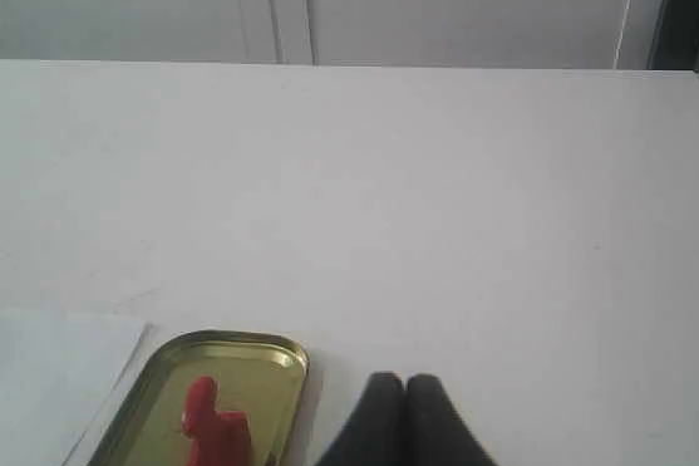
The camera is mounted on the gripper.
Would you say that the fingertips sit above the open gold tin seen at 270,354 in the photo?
no

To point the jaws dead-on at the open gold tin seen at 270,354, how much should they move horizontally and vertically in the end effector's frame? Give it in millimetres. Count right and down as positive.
[-72, 102]

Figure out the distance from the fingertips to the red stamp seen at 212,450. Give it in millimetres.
188

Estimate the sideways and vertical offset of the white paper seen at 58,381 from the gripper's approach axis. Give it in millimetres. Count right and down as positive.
[-184, 109]

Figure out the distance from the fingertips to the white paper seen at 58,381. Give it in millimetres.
288

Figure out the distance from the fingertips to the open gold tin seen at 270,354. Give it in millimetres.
242

